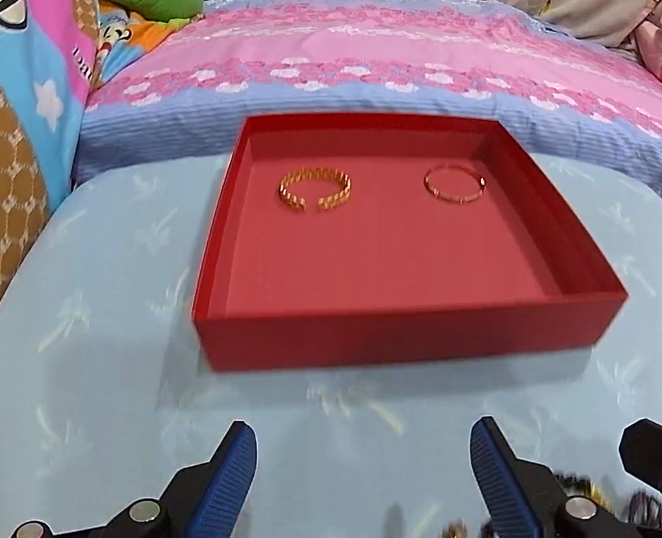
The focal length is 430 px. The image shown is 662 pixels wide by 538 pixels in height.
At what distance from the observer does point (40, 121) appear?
33.5 cm

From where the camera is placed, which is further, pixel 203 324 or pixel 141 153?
pixel 141 153

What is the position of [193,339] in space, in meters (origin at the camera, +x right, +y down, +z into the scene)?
(-0.084, 0.042, 0.247)

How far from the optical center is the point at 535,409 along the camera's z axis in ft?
0.683

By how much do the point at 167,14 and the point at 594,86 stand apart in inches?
33.03

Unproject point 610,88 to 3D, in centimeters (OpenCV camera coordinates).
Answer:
(51.6, -36.1, 62.7)

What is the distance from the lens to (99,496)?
6.77 inches

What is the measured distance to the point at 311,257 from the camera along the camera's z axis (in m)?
0.298

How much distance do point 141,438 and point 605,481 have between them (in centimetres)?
25.4

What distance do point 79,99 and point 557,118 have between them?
0.582 m

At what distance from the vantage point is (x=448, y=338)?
0.215 meters

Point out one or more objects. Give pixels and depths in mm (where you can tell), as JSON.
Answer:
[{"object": "gold chain cuff", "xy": [316, 190]}, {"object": "thin gold bangle", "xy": [454, 184]}, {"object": "red tray", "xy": [402, 339], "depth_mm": 214}]

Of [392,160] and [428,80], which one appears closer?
[392,160]

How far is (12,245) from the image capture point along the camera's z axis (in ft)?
0.974

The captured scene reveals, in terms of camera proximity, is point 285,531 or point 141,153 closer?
point 285,531

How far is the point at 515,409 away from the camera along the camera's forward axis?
0.686 ft

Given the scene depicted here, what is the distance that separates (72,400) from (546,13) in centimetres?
138.9

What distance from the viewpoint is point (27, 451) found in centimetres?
18.5
